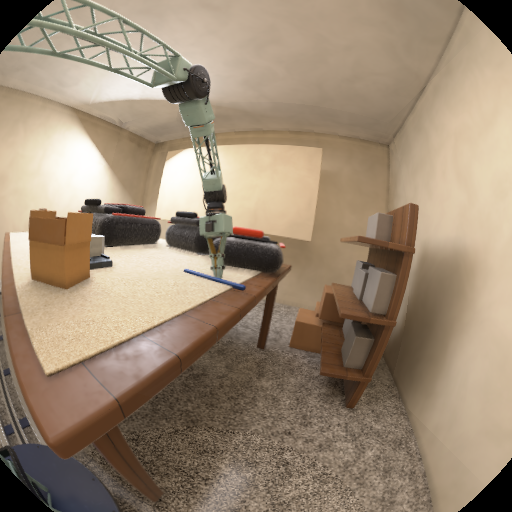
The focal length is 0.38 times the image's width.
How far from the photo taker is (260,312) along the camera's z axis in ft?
7.734

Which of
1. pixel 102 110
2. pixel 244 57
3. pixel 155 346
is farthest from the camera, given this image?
pixel 102 110

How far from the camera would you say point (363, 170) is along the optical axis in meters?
2.277

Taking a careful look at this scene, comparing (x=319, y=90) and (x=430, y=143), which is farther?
(x=319, y=90)

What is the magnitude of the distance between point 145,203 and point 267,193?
2742 mm

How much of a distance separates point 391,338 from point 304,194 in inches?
70.45

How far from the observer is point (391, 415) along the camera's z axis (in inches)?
29.38

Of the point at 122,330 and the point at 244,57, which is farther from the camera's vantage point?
the point at 244,57

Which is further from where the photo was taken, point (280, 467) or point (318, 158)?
point (318, 158)

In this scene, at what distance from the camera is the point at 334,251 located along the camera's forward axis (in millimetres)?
2504

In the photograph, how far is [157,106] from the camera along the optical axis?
78.22 inches

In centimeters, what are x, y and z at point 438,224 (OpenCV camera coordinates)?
(134.0, -23.1, 98.9)

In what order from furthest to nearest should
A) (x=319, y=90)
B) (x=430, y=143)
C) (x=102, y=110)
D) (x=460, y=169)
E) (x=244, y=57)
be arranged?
(x=102, y=110) → (x=319, y=90) → (x=244, y=57) → (x=430, y=143) → (x=460, y=169)

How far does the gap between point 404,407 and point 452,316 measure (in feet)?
2.335

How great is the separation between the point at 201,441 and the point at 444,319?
149.1cm

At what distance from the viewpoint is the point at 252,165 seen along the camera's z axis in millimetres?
2288

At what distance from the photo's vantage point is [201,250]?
133.3 centimetres

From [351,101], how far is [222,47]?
1437 millimetres

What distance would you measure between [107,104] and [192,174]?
1.868m

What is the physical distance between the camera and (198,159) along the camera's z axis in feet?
2.096

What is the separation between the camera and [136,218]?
1243 millimetres

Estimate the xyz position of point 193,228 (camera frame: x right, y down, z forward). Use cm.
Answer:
(-45.1, -19.8, 136.1)

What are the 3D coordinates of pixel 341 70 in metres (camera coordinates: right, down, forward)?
(0.776, -1.683, 1.090)
